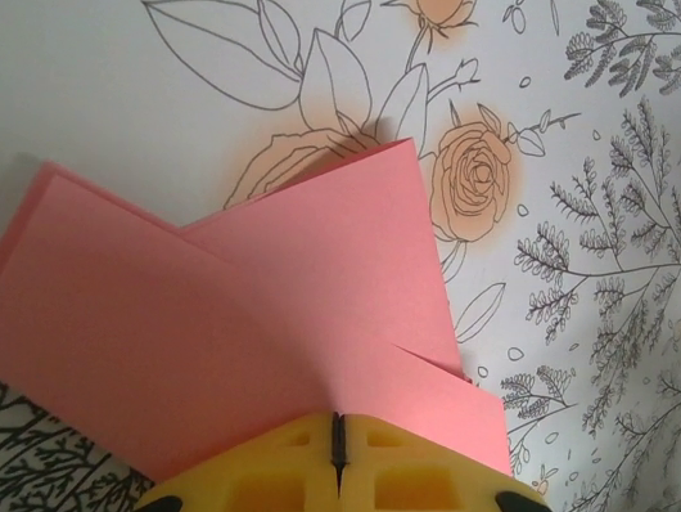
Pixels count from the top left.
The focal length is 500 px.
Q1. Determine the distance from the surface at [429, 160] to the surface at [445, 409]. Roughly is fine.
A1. 5 cm.

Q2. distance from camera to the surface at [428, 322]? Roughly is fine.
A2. 11 cm.

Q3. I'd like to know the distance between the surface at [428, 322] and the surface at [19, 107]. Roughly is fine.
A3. 8 cm.

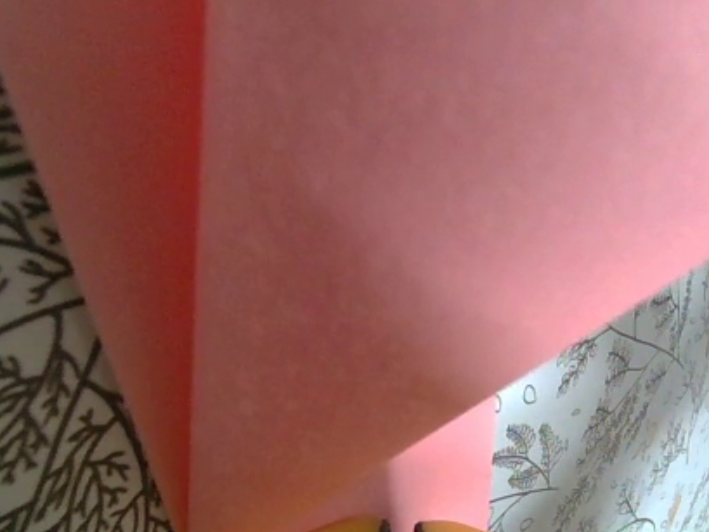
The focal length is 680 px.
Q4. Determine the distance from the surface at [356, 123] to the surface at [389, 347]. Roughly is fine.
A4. 3 cm.

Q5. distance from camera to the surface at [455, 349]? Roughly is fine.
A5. 9 cm.

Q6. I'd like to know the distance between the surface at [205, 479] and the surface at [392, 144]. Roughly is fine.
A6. 4 cm.

